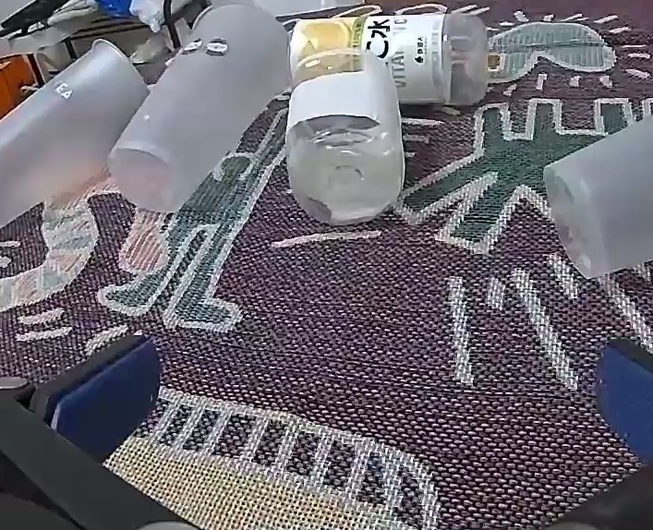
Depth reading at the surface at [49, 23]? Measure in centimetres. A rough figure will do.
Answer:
about 197 cm
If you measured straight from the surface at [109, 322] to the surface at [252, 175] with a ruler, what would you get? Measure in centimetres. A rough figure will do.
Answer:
about 14 cm
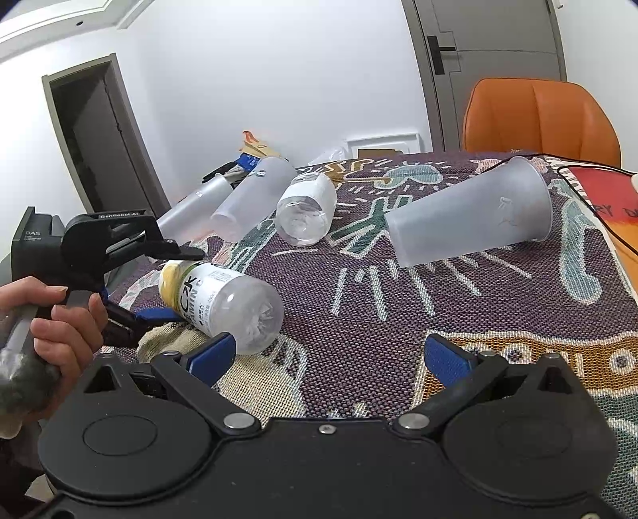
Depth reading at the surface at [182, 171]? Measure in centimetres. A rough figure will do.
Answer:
about 247 cm
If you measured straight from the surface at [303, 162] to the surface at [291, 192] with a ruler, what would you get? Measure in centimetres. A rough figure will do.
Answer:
about 180 cm
